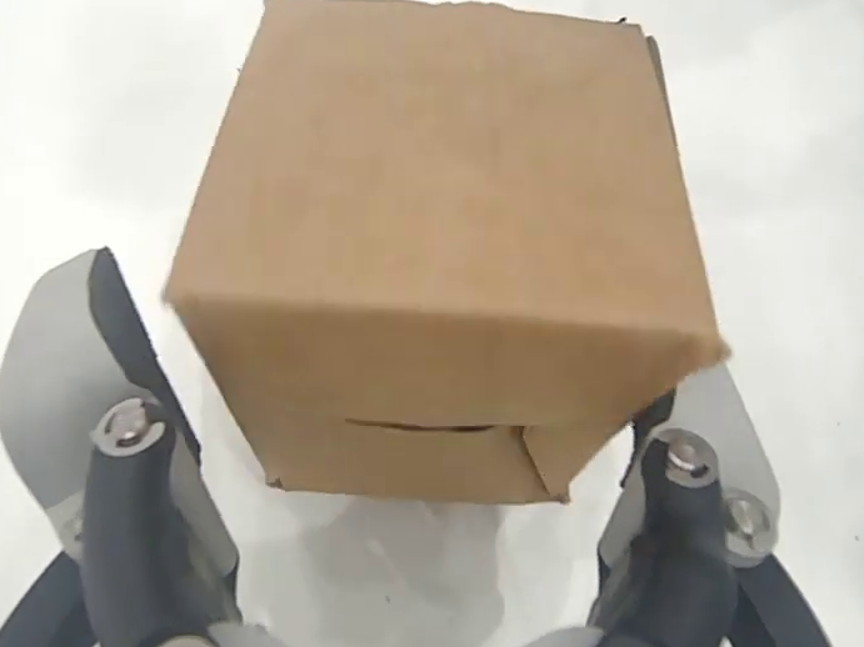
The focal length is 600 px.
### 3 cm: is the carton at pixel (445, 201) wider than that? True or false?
true

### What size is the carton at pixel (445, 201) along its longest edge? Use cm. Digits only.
10.4

